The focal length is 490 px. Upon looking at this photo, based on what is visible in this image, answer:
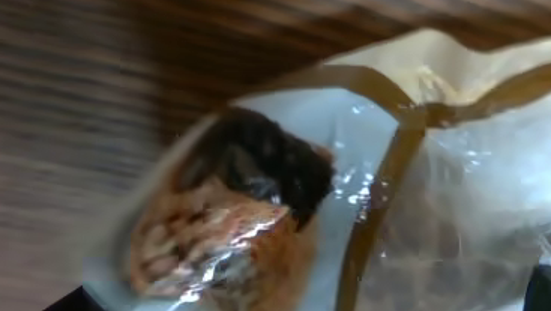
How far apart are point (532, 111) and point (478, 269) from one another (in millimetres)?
37

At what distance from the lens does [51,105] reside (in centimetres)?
9.8

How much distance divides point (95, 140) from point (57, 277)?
0.040 meters

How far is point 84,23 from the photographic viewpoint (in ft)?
0.293

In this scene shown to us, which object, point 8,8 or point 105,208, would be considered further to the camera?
point 105,208

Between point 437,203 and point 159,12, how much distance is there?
65 mm

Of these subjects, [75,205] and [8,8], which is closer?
[8,8]

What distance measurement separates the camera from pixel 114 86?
96 mm

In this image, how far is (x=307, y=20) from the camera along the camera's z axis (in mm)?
88

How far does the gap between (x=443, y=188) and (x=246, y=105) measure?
0.043m

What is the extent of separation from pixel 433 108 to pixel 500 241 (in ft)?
0.115

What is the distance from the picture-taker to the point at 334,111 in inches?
3.57

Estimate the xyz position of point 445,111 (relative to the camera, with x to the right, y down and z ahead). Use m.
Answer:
(0.032, -0.008, 0.090)

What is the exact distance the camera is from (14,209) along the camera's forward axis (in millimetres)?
111

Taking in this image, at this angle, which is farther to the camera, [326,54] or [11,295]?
[11,295]

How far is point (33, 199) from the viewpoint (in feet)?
0.359

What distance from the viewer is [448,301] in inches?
4.24

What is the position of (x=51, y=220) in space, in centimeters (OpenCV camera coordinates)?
(-4.8, 1.4, 11.2)

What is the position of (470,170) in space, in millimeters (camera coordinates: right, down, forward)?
(39, 3, 95)

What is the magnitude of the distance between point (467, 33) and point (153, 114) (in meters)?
0.063

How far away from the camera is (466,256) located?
103 millimetres
